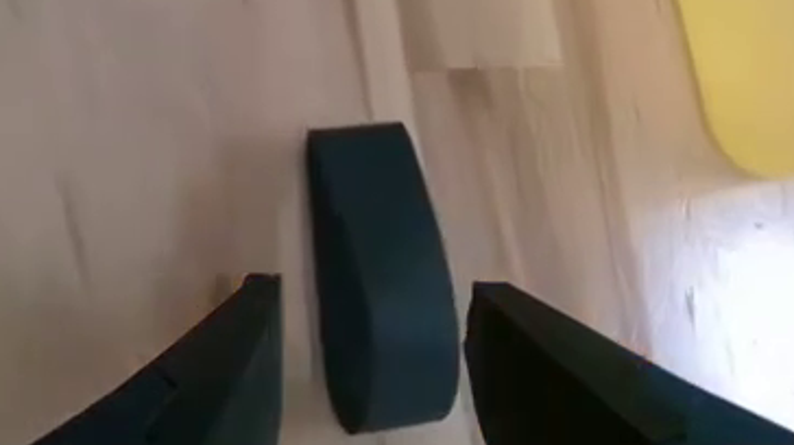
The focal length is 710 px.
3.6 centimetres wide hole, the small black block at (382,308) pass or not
yes

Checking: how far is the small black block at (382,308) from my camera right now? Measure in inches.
approximately 5 inches

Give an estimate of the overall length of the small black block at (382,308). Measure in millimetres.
approximately 55 millimetres

